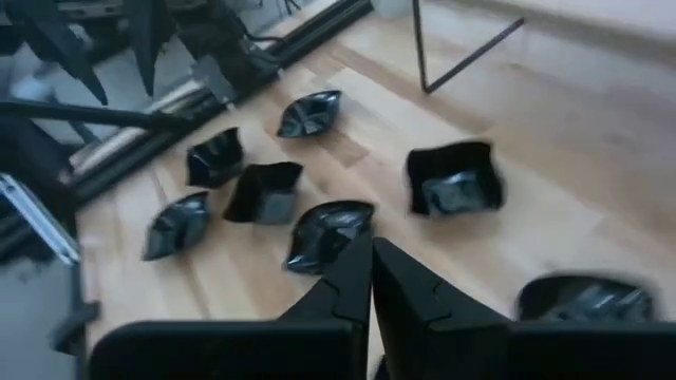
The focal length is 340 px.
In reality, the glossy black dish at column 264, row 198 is eight centimetres wide.
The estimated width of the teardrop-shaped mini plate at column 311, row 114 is eight centimetres.
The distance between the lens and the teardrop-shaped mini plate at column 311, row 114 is forty-eight centimetres.
